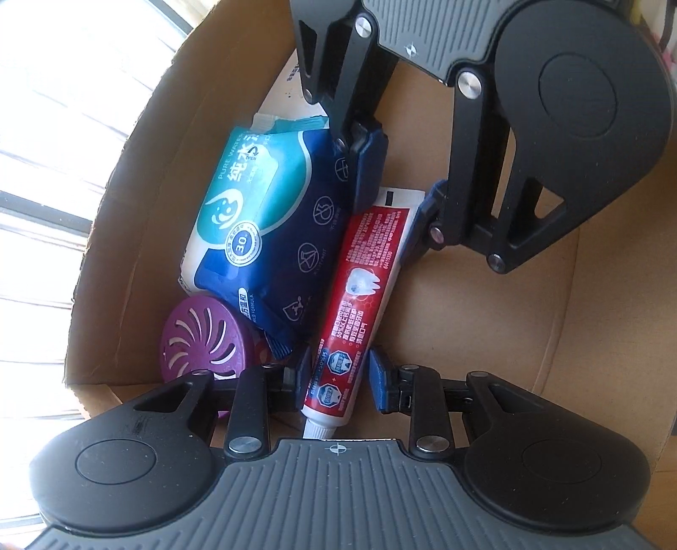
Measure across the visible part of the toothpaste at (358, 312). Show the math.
True size: about 2.4 cm
Opposite edges: (329, 303), (380, 320)
Size in the image = sqrt((380 - 329)^2 + (320 - 303)^2) = 54 px
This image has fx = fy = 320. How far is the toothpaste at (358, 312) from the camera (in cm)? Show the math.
Distance = focal length * true size / size in the image = 320 * 2.4 / 54 = 14.2 cm
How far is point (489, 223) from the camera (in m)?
0.101
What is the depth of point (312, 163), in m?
0.126
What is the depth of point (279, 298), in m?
0.138
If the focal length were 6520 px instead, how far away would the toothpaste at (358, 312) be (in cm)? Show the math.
Distance = focal length * true size / size in the image = 6520 * 2.4 / 54 = 289.8 cm
